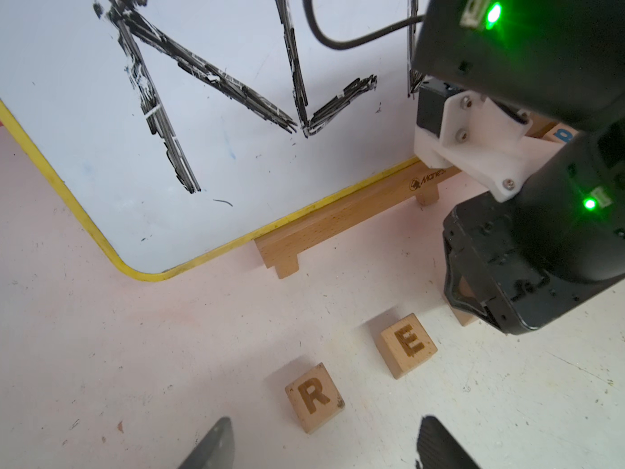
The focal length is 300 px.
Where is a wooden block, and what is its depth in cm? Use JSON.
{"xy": [313, 395], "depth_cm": 19.2}
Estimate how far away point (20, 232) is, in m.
0.30
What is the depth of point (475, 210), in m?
0.15
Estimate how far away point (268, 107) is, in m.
0.19
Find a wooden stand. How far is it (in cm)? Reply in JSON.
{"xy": [415, 182], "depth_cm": 24.1}
